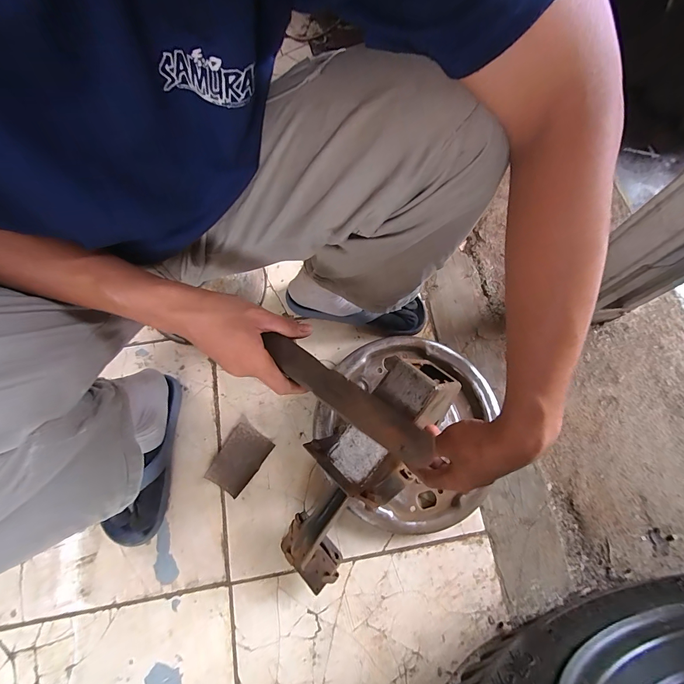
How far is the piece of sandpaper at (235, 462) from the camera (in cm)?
57.2
